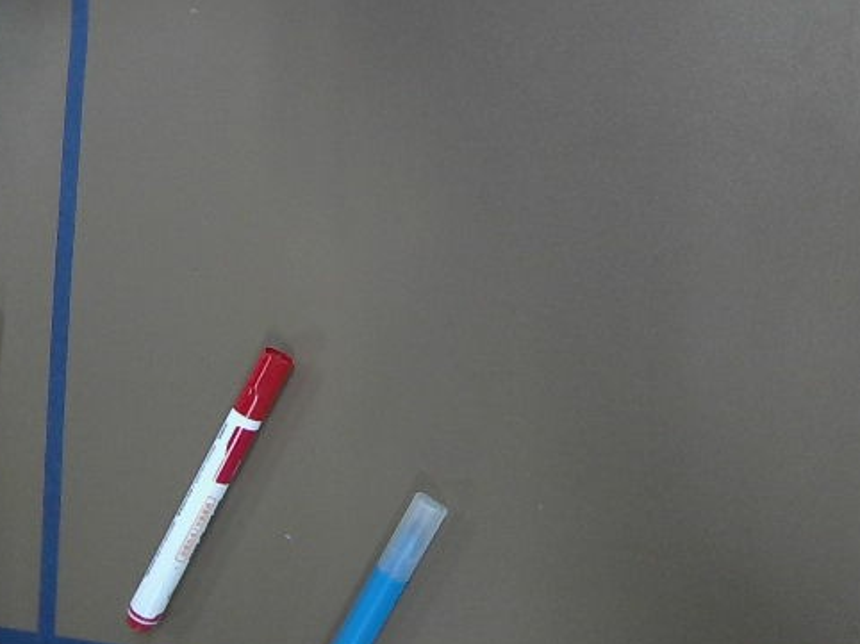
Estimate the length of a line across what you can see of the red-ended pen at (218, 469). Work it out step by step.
True span ~ 14.4 cm
Edge pixels: (136, 628), (280, 351)
Span in the image = sqrt((280 - 136)**2 + (628 - 351)**2) = 312 px
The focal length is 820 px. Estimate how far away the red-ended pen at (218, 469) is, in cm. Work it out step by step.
Depth = focal length * true span / span in the image = 820 * 14.4 / 312 = 37.8 cm
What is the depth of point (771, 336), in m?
0.33
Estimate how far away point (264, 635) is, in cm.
37.5
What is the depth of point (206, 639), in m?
0.38
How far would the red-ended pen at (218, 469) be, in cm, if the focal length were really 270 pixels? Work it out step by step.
Depth = focal length * true span / span in the image = 270 * 14.4 / 312 = 12.5 cm
